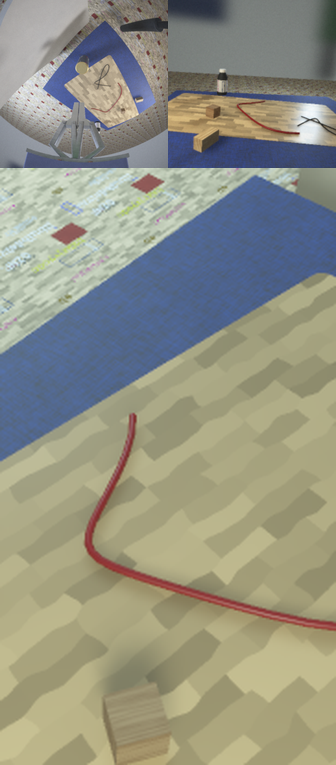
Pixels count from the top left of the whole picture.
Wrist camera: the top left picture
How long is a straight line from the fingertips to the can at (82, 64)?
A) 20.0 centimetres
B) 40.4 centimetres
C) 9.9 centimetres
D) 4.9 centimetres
A
